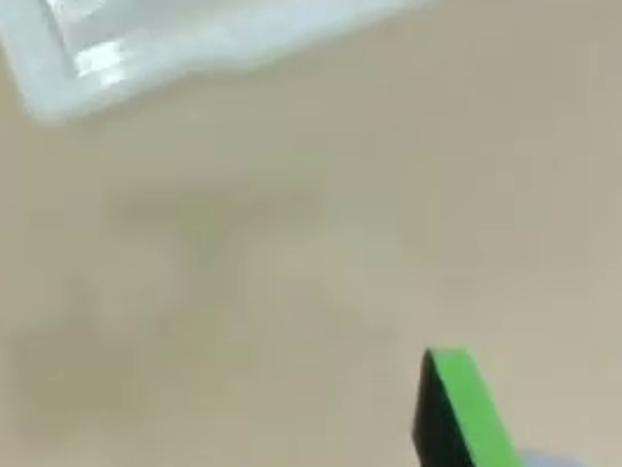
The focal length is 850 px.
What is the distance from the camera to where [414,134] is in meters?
0.36

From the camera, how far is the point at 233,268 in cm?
35.5

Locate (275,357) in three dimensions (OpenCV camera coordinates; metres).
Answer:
(-0.014, 0.054, 0.366)

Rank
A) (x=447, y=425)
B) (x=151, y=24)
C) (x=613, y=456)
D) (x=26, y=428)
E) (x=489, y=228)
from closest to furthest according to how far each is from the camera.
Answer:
(x=447, y=425), (x=151, y=24), (x=26, y=428), (x=489, y=228), (x=613, y=456)

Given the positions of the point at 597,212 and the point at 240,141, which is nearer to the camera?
the point at 240,141

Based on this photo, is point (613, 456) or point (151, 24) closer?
point (151, 24)

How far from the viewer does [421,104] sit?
0.36 m

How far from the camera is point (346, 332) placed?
370 millimetres

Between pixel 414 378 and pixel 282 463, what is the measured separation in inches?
2.73

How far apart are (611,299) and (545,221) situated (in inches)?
2.18

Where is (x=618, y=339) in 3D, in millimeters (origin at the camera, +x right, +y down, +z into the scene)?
(151, 54, 401)

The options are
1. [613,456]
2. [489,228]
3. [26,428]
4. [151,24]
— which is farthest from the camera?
[613,456]

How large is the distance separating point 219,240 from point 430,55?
0.389ft

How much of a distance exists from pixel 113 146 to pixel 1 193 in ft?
0.17

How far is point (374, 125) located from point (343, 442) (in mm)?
141

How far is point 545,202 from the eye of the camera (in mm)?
379

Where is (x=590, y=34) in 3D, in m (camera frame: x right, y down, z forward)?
(0.130, -0.087, 0.370)

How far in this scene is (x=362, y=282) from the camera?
368 mm

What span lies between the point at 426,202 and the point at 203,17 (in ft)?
0.41

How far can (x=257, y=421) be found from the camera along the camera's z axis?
0.37 metres

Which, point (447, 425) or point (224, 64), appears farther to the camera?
point (224, 64)

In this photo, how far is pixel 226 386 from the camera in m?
0.36

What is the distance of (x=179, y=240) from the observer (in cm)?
34.8
